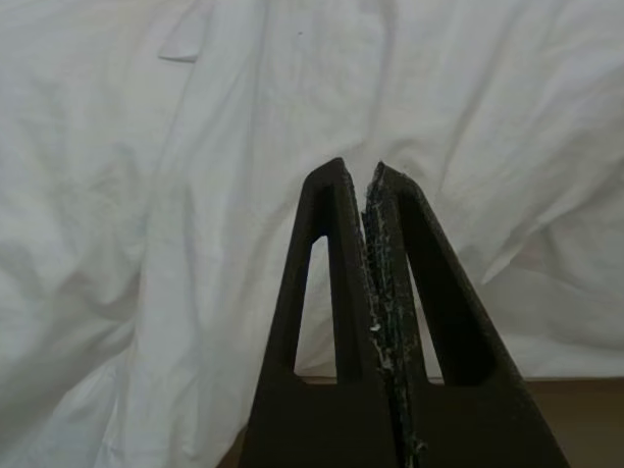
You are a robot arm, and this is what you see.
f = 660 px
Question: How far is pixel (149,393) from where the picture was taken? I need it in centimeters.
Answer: That's 42.0 cm.

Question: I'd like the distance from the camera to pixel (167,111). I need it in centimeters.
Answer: It's 45.8 cm away.

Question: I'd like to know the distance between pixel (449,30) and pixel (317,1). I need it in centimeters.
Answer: Looks like 8.7 cm.

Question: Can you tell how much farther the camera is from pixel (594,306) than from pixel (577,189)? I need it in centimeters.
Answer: Depth difference is 9.5 cm.

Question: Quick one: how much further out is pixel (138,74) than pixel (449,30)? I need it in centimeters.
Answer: Just about 8.5 cm.

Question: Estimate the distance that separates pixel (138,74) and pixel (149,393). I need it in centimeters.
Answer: I'd say 22.2 cm.

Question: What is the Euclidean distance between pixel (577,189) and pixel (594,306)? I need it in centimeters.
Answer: roughly 13.8 cm

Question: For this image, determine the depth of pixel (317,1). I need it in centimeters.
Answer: 41.4 cm.

